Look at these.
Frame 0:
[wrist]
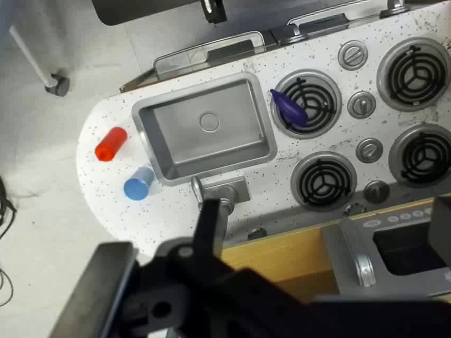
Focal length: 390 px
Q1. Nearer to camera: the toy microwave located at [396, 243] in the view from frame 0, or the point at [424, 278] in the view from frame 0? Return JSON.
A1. {"answer": "point at [424, 278] in the view from frame 0"}

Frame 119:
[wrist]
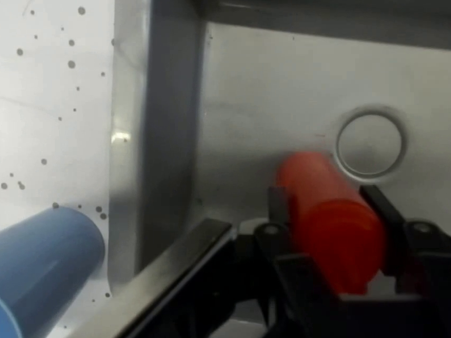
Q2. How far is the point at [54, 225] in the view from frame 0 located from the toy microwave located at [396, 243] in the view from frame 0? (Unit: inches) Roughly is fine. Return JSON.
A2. {"answer_in": 54}

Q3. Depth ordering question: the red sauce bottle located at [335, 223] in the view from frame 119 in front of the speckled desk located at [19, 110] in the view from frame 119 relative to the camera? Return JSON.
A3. {"answer": true}

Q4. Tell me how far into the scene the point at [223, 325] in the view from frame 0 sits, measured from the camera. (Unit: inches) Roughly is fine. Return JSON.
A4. {"answer_in": 4}

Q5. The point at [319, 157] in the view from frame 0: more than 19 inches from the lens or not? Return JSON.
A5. {"answer": true}

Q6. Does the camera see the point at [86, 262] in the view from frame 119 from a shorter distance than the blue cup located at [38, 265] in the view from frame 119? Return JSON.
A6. {"answer": false}

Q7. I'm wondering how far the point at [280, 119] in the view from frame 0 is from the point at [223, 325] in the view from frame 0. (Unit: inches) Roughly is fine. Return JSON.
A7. {"answer_in": 26}

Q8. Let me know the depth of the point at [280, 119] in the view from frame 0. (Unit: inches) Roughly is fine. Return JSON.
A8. {"answer_in": 29}

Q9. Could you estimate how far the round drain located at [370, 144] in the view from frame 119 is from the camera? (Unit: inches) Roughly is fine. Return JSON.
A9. {"answer_in": 8}

